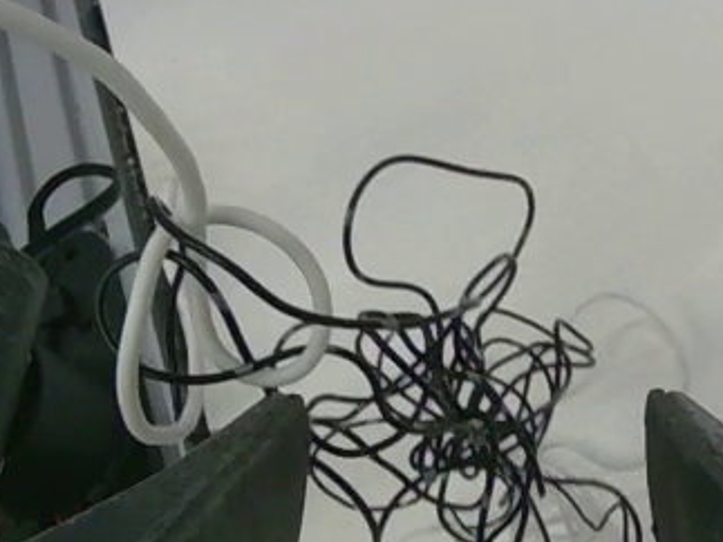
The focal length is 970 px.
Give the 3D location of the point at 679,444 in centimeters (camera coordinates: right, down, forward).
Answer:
(4.1, 2.3, 12.1)

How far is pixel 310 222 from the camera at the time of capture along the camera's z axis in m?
0.431

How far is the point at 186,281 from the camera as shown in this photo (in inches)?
17.13

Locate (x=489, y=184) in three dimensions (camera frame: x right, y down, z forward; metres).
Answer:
(0.055, -0.036, 0.408)

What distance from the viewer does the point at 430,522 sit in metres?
0.352

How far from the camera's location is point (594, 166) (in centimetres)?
39.5

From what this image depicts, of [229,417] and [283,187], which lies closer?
[229,417]

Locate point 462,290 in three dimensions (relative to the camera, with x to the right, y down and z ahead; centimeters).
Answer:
(4.2, 0.8, 39.0)

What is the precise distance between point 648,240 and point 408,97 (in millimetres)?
133

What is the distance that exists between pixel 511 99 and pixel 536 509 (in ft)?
0.597

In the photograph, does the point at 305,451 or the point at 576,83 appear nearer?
the point at 305,451

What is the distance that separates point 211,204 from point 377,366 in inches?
4.73

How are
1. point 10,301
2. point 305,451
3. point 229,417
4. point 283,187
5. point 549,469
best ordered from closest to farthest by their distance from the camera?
point 305,451
point 10,301
point 549,469
point 229,417
point 283,187

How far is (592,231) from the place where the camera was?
38.2cm

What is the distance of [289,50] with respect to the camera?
1.574 ft

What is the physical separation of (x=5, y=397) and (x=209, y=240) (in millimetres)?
152

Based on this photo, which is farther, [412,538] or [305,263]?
[305,263]

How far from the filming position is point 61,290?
44.2 centimetres

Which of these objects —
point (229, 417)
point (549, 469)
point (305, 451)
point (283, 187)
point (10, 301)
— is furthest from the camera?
point (283, 187)

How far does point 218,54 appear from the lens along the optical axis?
1.621ft

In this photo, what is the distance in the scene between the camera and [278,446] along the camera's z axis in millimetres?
131

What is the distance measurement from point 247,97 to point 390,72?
7.2cm

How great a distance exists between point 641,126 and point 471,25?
0.100m
